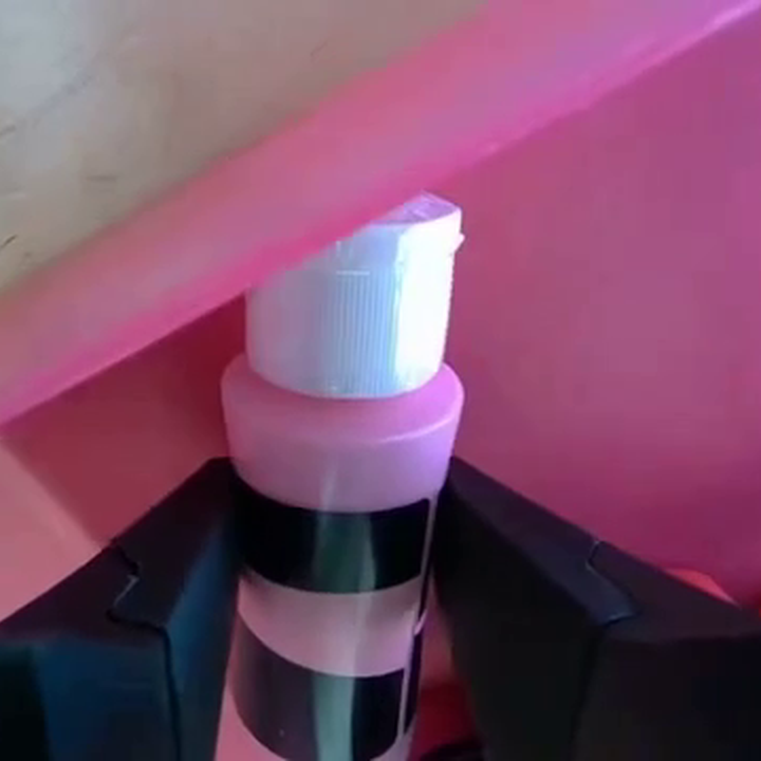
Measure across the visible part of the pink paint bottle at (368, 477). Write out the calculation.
Physical size ~ 2.6 cm
Endpoints: (242, 477), (444, 477)
Size in pixels = 444 - 242 = 202 px
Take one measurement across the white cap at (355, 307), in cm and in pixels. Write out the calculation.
Physical size ~ 1.9 cm
Endpoints: (355, 235), (355, 396)
Size in pixels = 396 - 235 = 161 px
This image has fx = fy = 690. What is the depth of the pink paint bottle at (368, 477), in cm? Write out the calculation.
Distance from the camera = focal length * physical size / size in pixels = 690 * 2.6 / 202 = 8.9 cm
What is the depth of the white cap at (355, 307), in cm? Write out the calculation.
Distance from the camera = focal length * physical size / size in pixels = 690 * 1.9 / 161 = 8.1 cm
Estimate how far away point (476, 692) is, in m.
0.085
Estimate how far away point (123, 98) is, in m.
0.085
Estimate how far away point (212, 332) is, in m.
0.099
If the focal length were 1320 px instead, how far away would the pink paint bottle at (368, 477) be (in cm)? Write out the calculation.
Distance from the camera = focal length * physical size / size in pixels = 1320 * 2.6 / 202 = 17.0 cm
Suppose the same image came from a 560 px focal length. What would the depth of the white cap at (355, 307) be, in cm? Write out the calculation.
Distance from the camera = focal length * physical size / size in pixels = 560 * 1.9 / 161 = 6.6 cm
